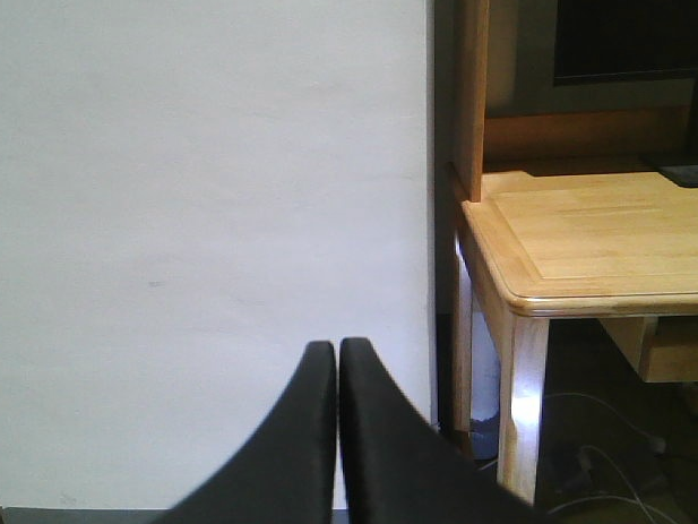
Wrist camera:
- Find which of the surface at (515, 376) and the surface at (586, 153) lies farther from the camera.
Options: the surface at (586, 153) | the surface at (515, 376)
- the surface at (586, 153)
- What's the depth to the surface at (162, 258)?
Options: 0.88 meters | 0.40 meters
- 0.88 meters
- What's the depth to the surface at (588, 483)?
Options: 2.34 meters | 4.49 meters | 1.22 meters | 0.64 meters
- 1.22 meters
